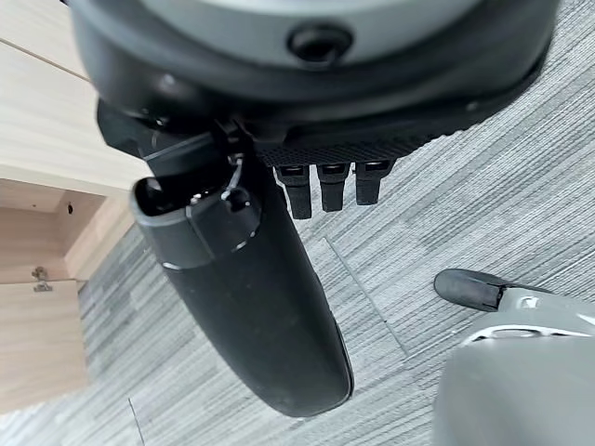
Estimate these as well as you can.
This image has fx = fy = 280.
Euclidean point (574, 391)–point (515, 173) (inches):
18.6
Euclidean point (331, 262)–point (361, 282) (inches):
3.3
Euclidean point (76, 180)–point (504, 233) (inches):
27.4
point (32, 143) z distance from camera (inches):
14.9
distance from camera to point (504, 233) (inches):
20.3
